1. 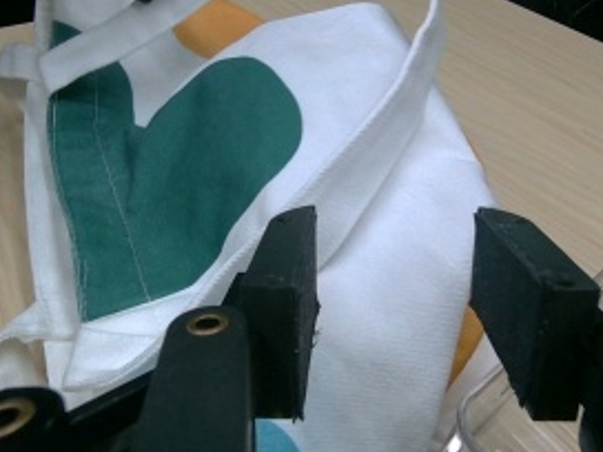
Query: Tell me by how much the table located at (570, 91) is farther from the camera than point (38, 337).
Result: The table located at (570, 91) sits 179 millimeters further back.
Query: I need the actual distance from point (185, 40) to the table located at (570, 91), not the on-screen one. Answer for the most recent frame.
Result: Around 311 millimeters, point to point.
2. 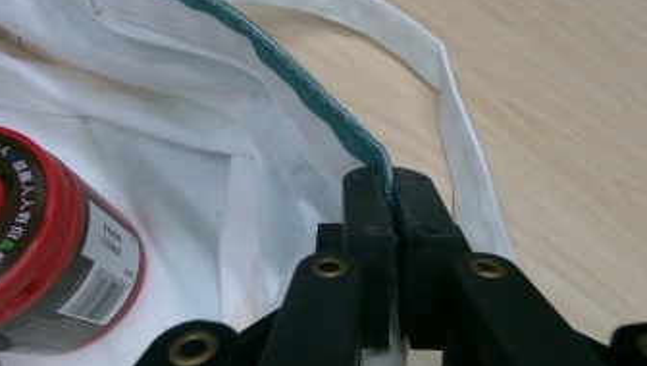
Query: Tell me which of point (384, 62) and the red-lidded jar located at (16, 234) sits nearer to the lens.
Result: The red-lidded jar located at (16, 234) is nearer.
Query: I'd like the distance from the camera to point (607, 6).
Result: Roughly 275 millimeters from the viewpoint.
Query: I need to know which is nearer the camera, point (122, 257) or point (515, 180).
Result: Point (122, 257) is closer to the camera.
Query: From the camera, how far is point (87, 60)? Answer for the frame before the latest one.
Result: The depth is 281 millimeters.
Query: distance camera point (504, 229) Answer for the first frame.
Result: Depth: 87 millimeters.
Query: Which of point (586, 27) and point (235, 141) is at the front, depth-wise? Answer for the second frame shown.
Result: Point (235, 141).
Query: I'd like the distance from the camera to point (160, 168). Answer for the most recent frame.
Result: Its depth is about 213 millimeters.
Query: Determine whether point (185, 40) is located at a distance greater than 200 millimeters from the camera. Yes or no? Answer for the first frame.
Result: yes
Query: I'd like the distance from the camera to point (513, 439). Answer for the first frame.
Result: It's roughly 190 millimeters from the lens.
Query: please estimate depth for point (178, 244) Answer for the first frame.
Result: Looks like 215 millimeters.
